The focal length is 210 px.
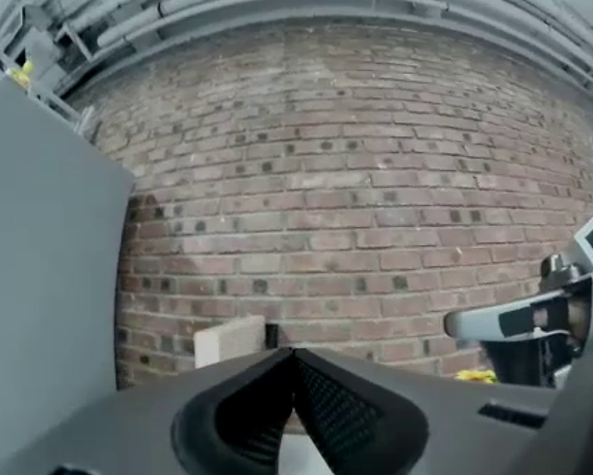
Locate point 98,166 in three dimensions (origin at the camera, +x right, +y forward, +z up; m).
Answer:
(-0.533, 0.422, 0.200)

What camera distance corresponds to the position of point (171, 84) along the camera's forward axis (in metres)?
0.77

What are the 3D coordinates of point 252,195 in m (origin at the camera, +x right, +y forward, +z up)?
(-0.125, 0.589, 0.121)

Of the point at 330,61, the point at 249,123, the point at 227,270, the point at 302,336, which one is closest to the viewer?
the point at 302,336

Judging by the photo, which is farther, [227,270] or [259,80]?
[259,80]

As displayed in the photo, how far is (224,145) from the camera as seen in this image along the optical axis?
2.103 feet

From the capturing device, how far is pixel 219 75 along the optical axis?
0.74 m

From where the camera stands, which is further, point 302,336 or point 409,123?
point 409,123

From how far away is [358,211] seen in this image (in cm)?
55.6

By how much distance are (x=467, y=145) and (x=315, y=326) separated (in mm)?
767

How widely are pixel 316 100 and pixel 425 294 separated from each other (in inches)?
27.31

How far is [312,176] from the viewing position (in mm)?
590

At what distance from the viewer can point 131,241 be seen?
1.921ft

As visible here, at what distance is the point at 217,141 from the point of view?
64.8 centimetres

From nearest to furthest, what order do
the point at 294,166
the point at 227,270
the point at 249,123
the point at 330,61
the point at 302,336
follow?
the point at 302,336 → the point at 227,270 → the point at 294,166 → the point at 249,123 → the point at 330,61

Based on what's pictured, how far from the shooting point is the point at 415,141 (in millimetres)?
597

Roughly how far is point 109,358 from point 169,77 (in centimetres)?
119.6

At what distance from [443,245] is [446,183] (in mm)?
197

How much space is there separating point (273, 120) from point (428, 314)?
29.14 inches

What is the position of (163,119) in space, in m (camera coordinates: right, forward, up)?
(-0.536, 0.709, 0.492)

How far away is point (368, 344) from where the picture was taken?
1.557 ft

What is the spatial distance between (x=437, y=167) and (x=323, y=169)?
35.8 centimetres

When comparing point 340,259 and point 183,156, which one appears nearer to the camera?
point 340,259
